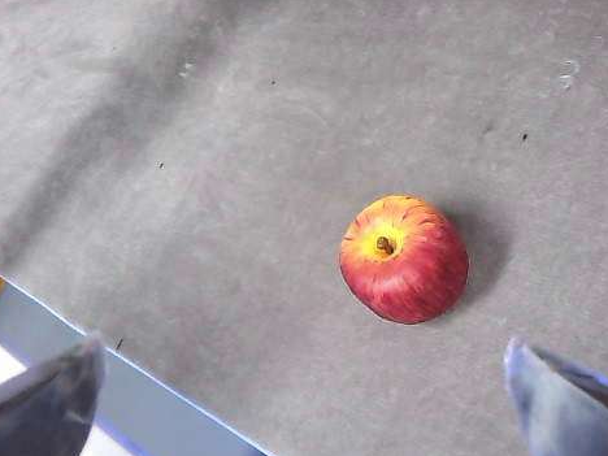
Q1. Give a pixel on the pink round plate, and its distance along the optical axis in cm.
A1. I don't see a pink round plate.

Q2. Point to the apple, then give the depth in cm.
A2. (404, 260), 32 centimetres

